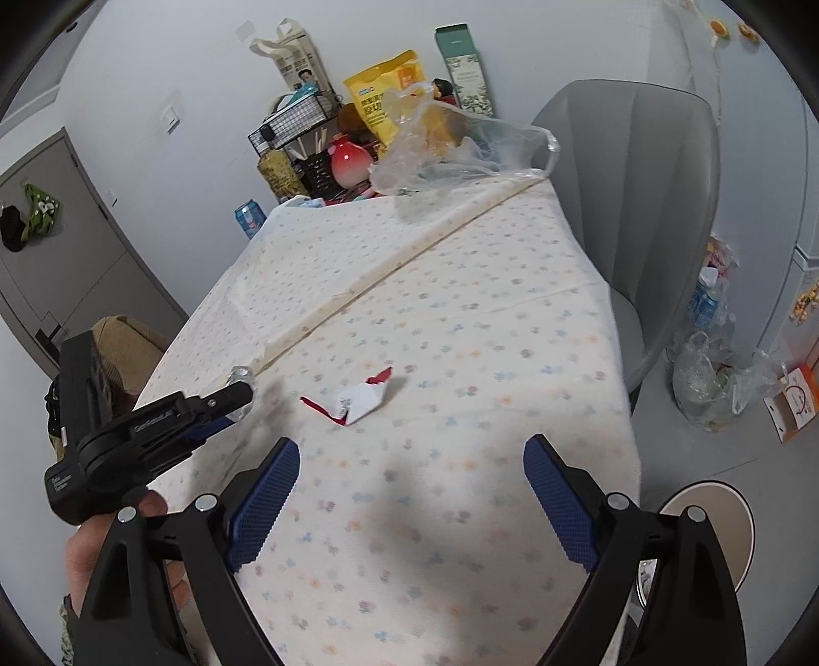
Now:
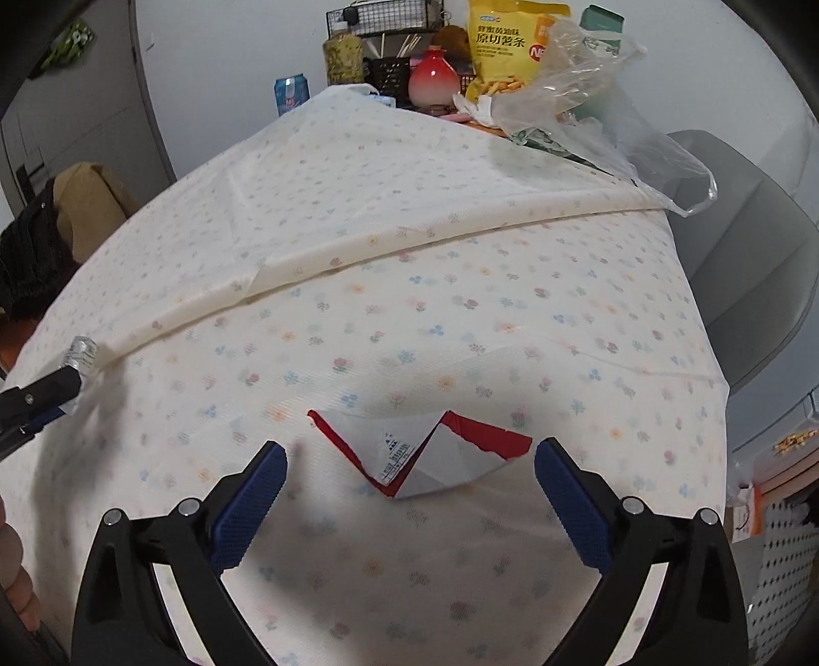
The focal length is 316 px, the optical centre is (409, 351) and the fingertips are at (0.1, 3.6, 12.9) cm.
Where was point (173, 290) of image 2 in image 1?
[220, 378]
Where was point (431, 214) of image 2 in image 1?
[355, 278]
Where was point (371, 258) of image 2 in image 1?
[326, 319]
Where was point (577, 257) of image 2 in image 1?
[452, 260]
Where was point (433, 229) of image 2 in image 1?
[352, 288]
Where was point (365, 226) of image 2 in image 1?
[320, 301]
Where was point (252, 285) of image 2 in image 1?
[264, 357]
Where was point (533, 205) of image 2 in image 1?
[413, 242]
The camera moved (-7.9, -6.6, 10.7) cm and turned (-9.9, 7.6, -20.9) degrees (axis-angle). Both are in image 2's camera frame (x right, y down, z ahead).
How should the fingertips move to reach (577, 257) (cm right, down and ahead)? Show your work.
In image 1: (452, 260)
Lens distortion: too large to triangulate
Estimated depth ≈ 20.4 cm
Right of the camera ≈ 12.5 cm
Down from the camera ≈ -7.0 cm
Offset = (right, down, depth) - fingertips = (12.5, -7.0, 20.4) - (0.1, 3.6, 12.9) = (12.4, -10.6, 7.5) cm
Is that point where the fingertips would close? no
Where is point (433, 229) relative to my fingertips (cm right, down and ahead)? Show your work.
In image 1: (352, 288)
Lens distortion: small
Corrected for the turn = (352, 288) rotated by (9.9, -7.6, 20.9) degrees = (343, 201)
Shift in x = 343 - 433 = -90 px
Pixels from centre = 343 - 409 = -66 px
Depth = (focal length × move right - pixels from centre × move ahead) / shift = (316 × (-7.9) - (-66) × 10.7) / (-90) = (-2496.4 - (-706.2)) / (-90) = -1790.2 / (-90) = 19.9 cm
Right of the camera ≈ 1.6 cm
Down from the camera ≈ -8.1 cm
Offset = (right, down, depth) - fingertips = (1.6, -8.1, 19.9) - (0.1, 3.6, 12.9) = (1.5, -11.7, 7.0) cm
Is that point where the fingertips would close? no
